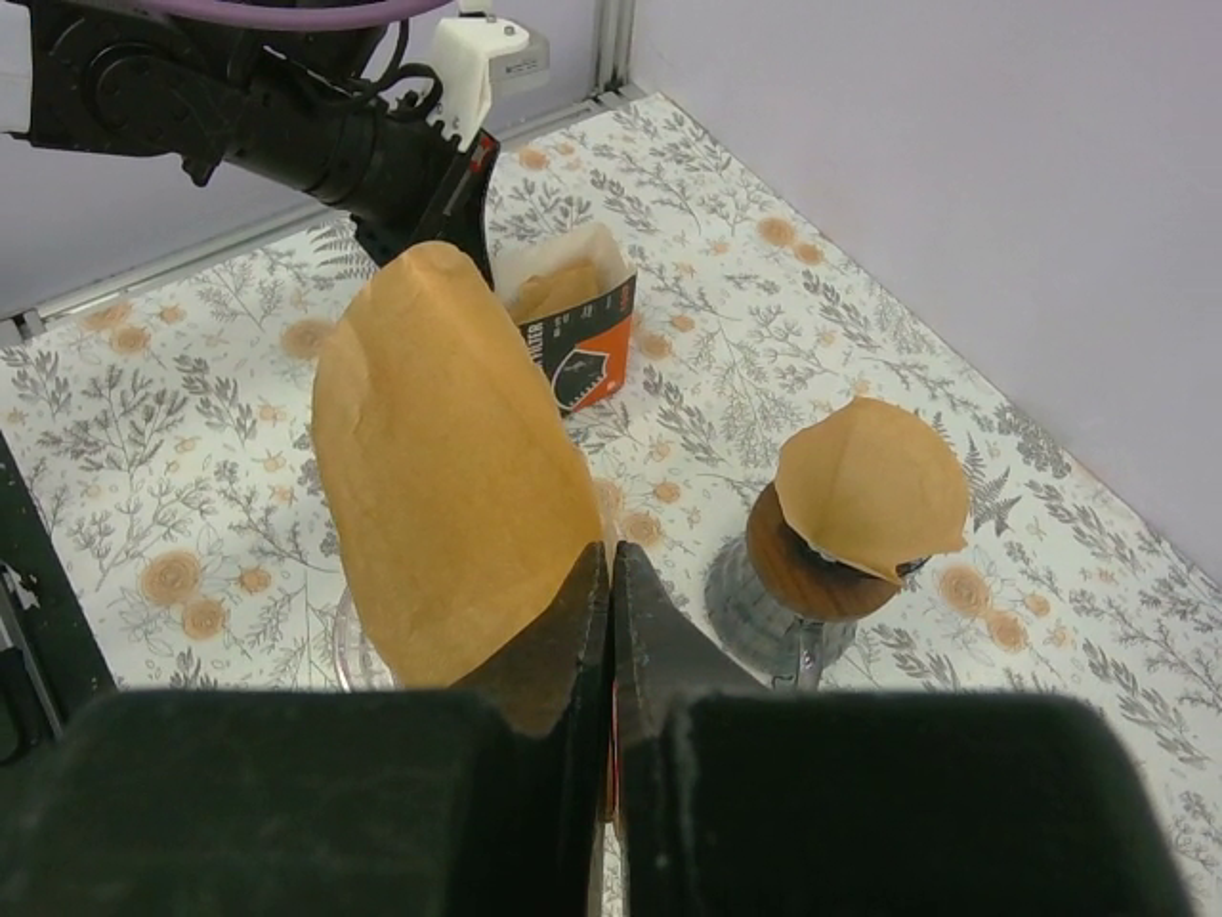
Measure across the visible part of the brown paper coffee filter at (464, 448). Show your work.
Real span ~ 4.8 cm
Opposite edges: (333, 513), (555, 405)
Span in pixels = sqrt((555 - 333)**2 + (513 - 405)**2) = 247 px
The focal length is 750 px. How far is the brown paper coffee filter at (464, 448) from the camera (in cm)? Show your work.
Distance = focal length * real span / span in pixels = 750 * 4.8 / 247 = 14.6 cm
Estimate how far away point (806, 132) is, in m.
0.70
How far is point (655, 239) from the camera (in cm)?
72.1
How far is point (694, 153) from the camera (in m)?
0.79
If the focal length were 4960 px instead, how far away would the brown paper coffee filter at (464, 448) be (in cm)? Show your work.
Distance = focal length * real span / span in pixels = 4960 * 4.8 / 247 = 96.4 cm
